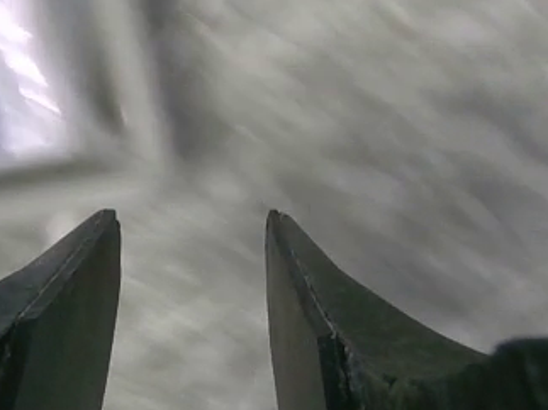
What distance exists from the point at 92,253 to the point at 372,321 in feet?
0.172

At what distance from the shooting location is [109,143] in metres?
0.181

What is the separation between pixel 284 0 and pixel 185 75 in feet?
0.118

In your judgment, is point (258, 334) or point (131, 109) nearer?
point (131, 109)

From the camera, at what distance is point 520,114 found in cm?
19.2

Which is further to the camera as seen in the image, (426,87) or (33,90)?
(426,87)

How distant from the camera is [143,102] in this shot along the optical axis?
0.197 meters

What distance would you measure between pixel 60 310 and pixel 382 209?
4.96 inches

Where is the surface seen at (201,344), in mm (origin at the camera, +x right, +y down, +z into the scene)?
(-24, 46, 222)

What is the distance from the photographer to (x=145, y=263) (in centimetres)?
21.4

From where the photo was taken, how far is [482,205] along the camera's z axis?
0.659 feet

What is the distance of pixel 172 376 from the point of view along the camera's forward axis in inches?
8.94

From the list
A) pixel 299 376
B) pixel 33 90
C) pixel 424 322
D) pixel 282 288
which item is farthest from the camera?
pixel 424 322

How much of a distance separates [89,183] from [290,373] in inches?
3.58

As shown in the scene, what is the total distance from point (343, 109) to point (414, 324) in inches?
4.45

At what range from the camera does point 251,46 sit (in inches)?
7.49

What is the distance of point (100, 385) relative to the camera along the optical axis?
130mm

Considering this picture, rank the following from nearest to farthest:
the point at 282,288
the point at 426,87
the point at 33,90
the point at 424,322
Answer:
the point at 282,288, the point at 33,90, the point at 426,87, the point at 424,322

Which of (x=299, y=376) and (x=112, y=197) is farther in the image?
(x=112, y=197)

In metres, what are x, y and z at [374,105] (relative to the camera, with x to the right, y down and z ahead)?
(0.029, -0.029, 0.193)

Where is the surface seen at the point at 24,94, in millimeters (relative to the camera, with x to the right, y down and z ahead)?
(-66, -29, 170)

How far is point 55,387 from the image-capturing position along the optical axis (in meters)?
0.093
